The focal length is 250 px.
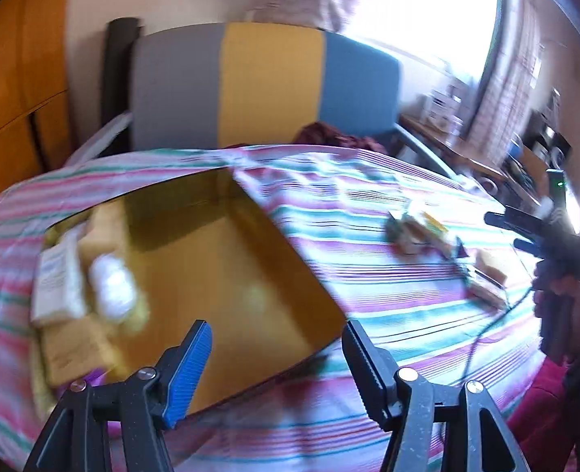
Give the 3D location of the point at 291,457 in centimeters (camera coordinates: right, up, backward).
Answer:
(0.4, -17.7, -14.2)

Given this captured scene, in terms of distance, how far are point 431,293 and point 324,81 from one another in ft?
2.866

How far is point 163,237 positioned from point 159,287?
0.079 metres

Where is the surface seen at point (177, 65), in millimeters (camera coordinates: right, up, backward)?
(-410, 659, -714)

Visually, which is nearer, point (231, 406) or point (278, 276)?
point (231, 406)

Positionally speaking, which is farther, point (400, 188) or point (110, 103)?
point (110, 103)

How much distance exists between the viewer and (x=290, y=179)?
1.402 ft

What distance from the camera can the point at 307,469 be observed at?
0.136m

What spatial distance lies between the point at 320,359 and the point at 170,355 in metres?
0.166

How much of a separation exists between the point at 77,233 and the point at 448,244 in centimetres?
50.8

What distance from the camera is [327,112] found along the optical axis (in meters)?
0.910

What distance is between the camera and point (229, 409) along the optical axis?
165 mm

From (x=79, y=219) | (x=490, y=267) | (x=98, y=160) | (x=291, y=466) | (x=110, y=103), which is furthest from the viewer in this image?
(x=110, y=103)

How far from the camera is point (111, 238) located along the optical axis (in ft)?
0.749

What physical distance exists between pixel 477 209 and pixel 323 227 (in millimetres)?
513

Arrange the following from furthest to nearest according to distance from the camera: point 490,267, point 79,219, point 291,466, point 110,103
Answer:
point 110,103 > point 490,267 > point 79,219 > point 291,466

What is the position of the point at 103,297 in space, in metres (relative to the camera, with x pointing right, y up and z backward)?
(-0.178, -0.055, -0.185)

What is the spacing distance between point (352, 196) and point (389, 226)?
0.298 ft

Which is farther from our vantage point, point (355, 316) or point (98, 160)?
point (98, 160)

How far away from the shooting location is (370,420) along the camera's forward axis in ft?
0.556

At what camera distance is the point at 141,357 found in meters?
0.183

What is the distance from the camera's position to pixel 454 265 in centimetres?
35.6

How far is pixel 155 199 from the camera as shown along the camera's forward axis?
0.305m
